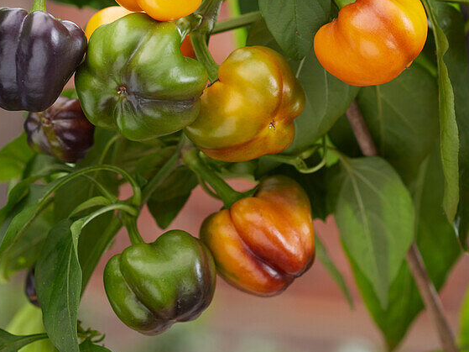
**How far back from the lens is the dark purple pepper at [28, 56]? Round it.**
48 centimeters

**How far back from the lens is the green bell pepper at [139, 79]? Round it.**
48 centimeters

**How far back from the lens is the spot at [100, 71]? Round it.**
49 centimeters

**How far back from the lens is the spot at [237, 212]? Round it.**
55 centimeters

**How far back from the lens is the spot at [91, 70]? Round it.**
50 centimeters

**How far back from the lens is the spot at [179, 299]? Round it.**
52 centimeters

